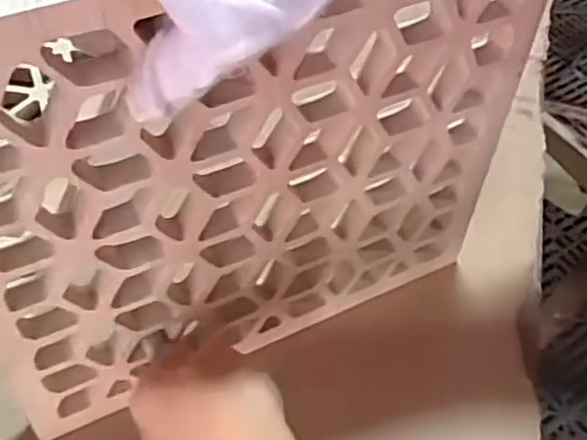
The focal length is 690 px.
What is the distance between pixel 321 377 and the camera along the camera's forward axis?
436 millimetres

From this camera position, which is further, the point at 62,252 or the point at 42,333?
the point at 42,333

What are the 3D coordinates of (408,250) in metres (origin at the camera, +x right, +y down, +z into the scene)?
(0.075, 0.019, 0.462)

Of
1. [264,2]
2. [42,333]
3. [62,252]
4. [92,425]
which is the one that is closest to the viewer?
[264,2]

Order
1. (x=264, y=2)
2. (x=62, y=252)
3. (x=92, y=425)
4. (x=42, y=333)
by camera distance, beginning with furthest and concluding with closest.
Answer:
(x=92, y=425) → (x=42, y=333) → (x=62, y=252) → (x=264, y=2)

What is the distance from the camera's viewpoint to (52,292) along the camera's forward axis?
12.72 inches

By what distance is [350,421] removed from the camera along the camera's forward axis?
1.381 ft

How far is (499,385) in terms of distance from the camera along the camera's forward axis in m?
0.444

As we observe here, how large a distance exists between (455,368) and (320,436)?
0.327ft

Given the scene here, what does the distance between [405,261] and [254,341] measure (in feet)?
0.378

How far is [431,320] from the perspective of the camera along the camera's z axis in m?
0.475

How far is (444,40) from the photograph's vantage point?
32.3 centimetres

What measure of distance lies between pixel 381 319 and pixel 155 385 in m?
0.179

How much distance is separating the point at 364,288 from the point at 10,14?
311 mm

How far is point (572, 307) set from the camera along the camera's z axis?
2.792ft

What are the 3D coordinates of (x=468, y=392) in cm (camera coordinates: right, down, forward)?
(10.7, 10.6, 44.1)

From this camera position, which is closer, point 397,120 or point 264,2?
point 264,2

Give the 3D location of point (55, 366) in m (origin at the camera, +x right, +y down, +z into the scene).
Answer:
(-0.125, 0.076, 0.363)

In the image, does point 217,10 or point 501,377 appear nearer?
point 217,10

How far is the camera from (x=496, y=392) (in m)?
0.441

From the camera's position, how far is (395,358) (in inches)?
17.77

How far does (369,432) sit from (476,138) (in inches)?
7.21

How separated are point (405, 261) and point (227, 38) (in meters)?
0.288
